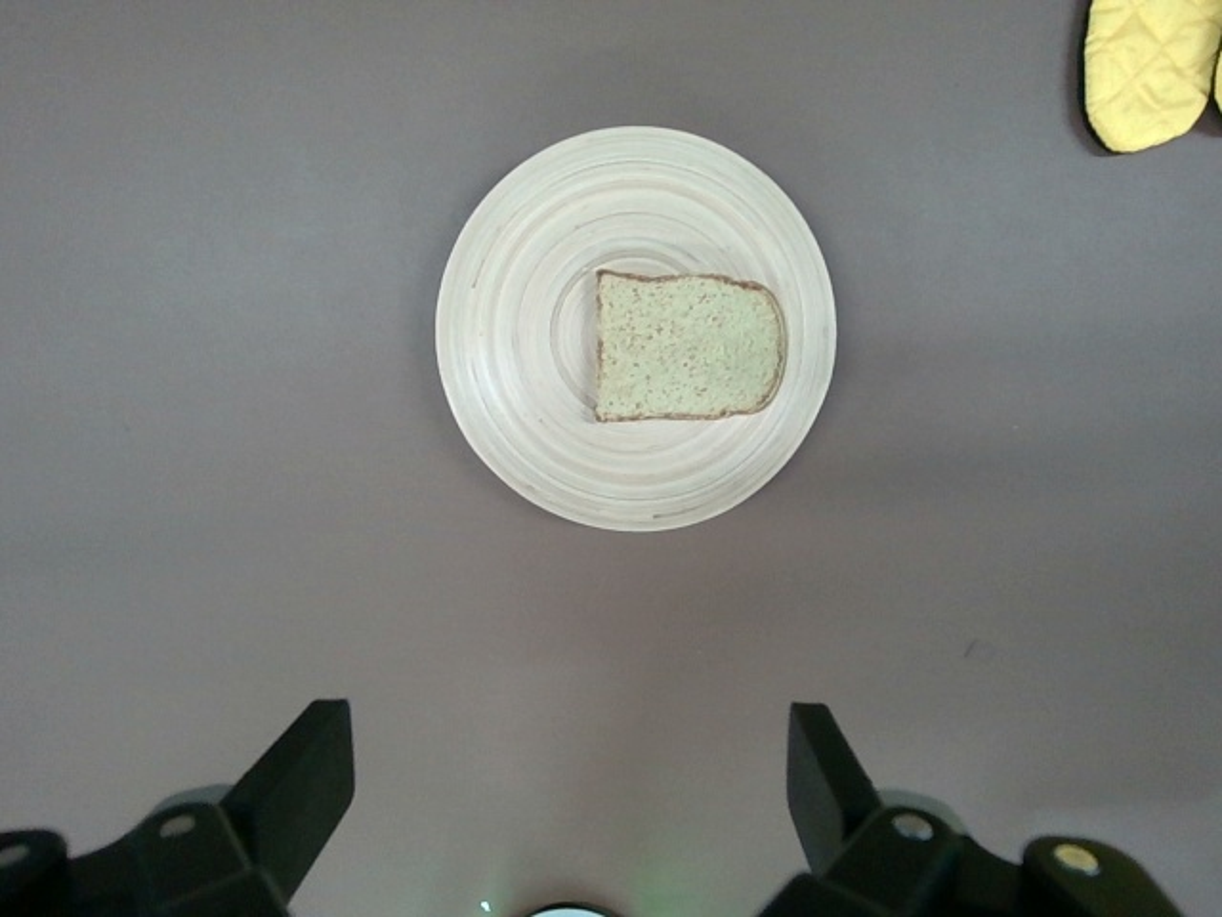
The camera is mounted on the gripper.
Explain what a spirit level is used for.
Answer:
A spirit level is used to check whether a surface is perfectly horizontal or vertical.
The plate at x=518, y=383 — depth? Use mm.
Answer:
591 mm
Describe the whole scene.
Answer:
A slice of bread lies on a round, whitish plate with a swirled ring pattern, set on a plain grey surface. Part of a yellow quilted item shows in the top right corner. Two black gripper fingers reach in from the bottom of the view.
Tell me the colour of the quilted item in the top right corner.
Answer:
The quilted item is yellow with dark edging.
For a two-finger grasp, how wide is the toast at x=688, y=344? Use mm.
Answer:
143 mm
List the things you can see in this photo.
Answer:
Bread slice, round plate, yellow quilted item, black gripper fingers, grey surface
